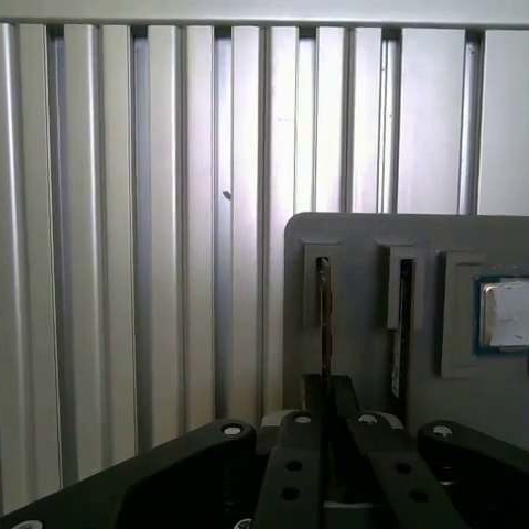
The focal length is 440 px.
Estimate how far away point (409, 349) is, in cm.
18.3
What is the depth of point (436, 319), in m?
0.204
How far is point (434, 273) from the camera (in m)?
0.202
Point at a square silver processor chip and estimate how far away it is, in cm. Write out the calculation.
Position in the image: (515, 305)
Edges: (514, 347), (516, 279)
Span in pixels = √((516 - 514)² + (347 - 279)²) = 68 px
Real span ≈ 3.1 cm
Depth = focal length × real span / span in pixels = 440 × 3.1 / 68 = 20.1 cm
